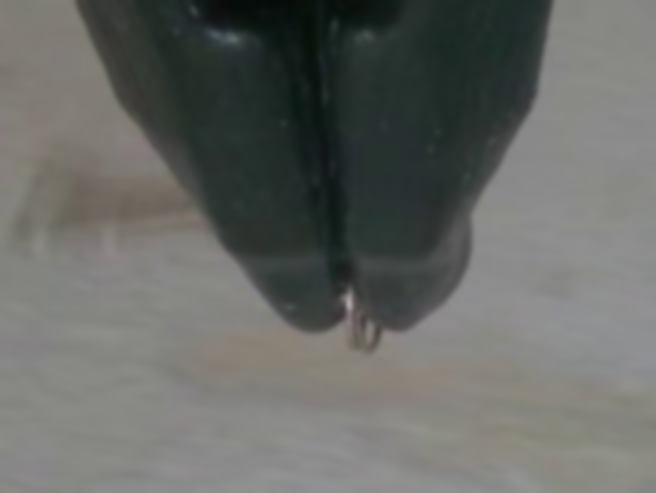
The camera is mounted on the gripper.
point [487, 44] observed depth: 6cm
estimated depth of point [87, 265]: 17cm
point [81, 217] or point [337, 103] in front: point [337, 103]
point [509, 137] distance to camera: 7cm
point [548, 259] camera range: 19cm
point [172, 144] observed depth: 7cm
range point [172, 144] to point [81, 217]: 11cm
